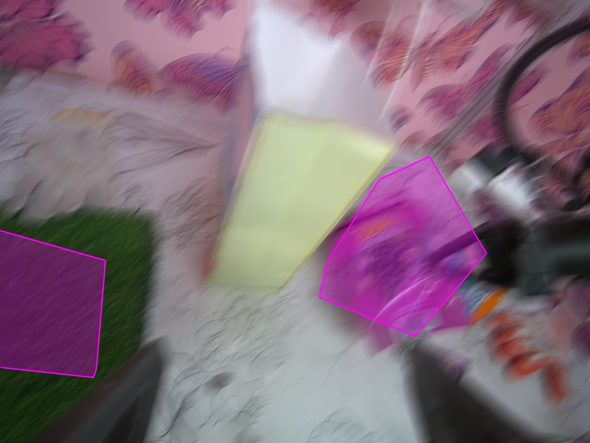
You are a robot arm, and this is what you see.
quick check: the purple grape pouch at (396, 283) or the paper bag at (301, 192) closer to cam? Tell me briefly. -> Should be the paper bag.
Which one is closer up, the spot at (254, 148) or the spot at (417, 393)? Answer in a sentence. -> The spot at (417, 393) is closer.
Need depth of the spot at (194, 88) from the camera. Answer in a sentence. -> The spot at (194, 88) sits about 22.0 inches away.
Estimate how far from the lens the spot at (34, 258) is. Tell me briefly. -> Estimated at 10.9 inches.
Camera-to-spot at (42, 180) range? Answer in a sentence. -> The depth is 12.5 inches.
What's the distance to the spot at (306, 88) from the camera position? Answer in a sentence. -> It's roughly 13.0 inches from the lens.
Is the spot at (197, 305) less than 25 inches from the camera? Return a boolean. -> true
